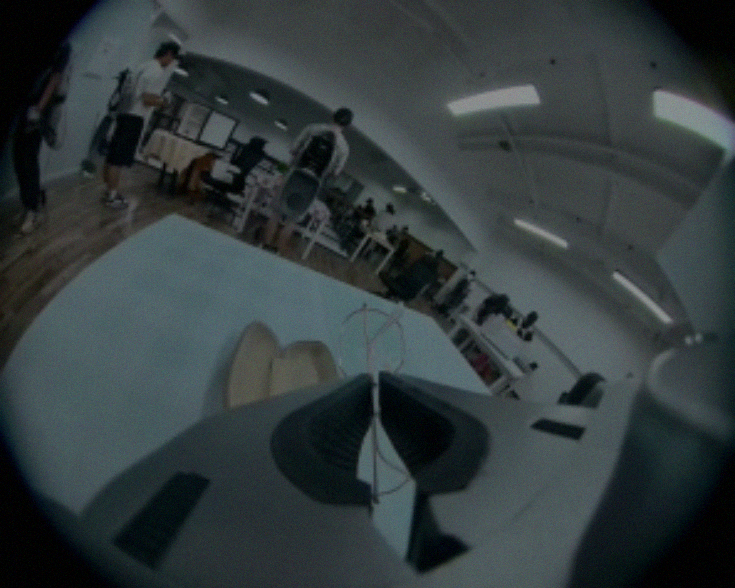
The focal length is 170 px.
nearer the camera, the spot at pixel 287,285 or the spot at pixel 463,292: spot at pixel 287,285
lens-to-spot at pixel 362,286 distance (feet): 9.0
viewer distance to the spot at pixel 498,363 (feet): 4.4
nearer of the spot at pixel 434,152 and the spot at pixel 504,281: spot at pixel 434,152
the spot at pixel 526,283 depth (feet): 11.2
